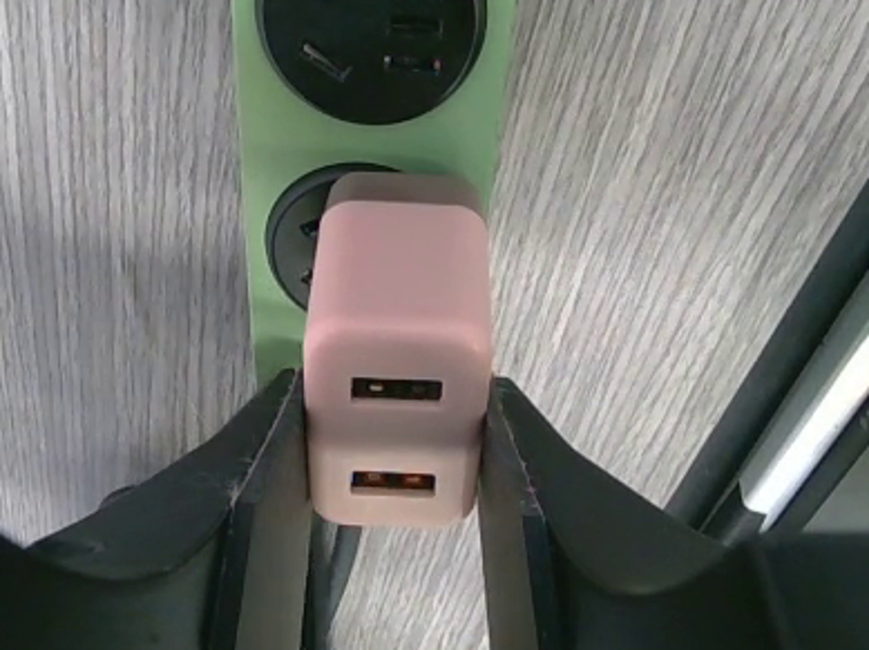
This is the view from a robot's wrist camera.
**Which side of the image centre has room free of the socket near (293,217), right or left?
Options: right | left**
right

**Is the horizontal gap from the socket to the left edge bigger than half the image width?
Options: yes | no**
no

